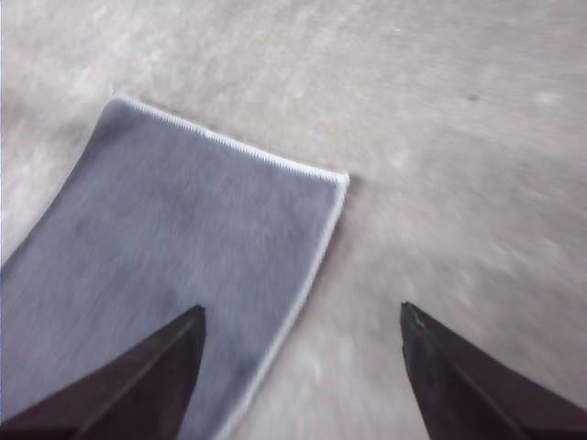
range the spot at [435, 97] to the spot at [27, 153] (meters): 0.35
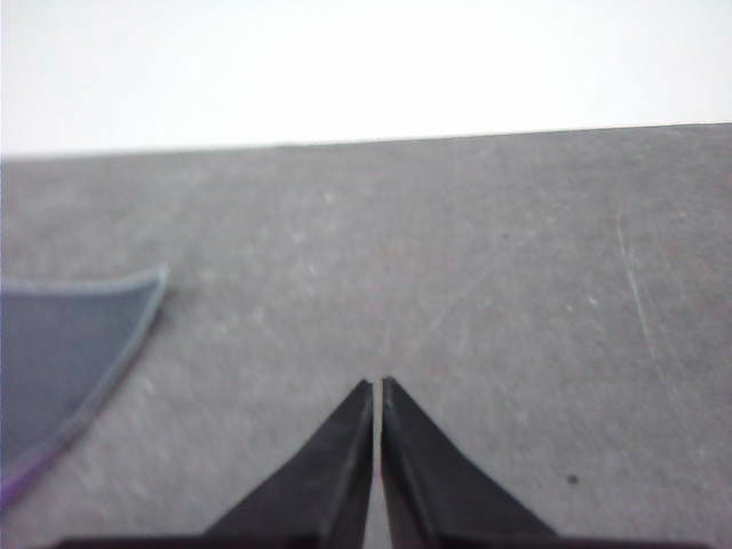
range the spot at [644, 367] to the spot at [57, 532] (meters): 0.32
